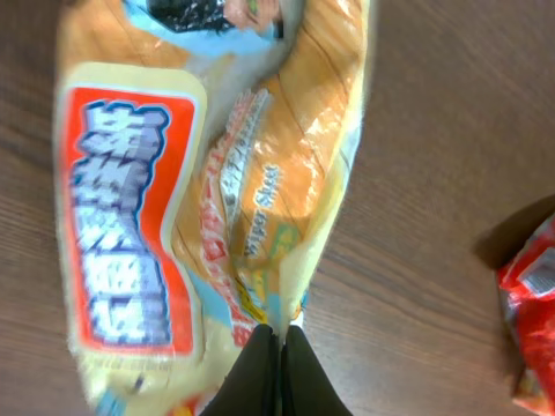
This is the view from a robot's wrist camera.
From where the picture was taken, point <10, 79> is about 16.0 cm away.
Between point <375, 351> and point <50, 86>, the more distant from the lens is point <375, 351>.
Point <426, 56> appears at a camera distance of 23.8 cm.
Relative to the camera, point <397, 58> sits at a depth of 23.0 cm.
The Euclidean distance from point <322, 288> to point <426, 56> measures 16.1 cm.
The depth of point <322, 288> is 23.1 cm.
